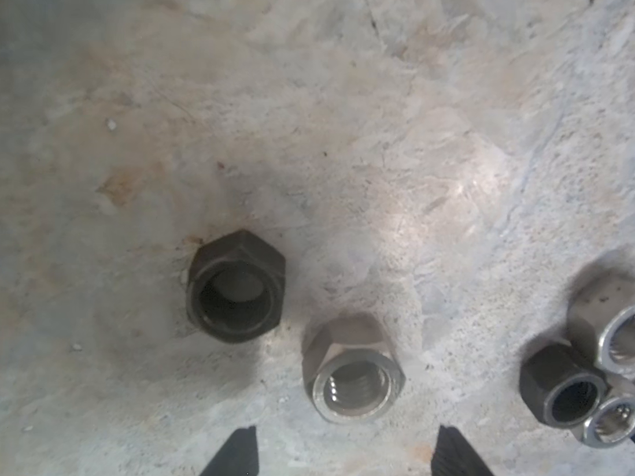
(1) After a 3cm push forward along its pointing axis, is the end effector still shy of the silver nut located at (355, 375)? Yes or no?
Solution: no
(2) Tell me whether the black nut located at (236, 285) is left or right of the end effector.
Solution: left
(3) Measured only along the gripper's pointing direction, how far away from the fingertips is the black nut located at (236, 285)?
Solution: roughly 1.3cm
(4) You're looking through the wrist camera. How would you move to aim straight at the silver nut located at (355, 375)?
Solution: right by 0.3cm, up by 0.6cm
